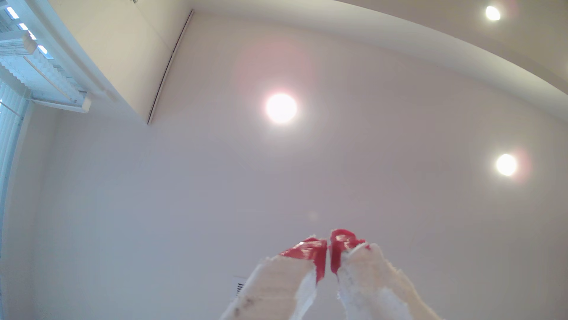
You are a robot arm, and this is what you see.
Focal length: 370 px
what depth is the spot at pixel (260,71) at 91.5 centimetres.
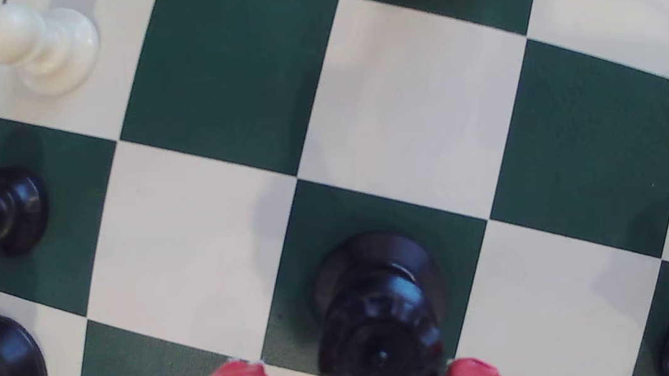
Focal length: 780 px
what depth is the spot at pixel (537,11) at 14.1 centimetres.
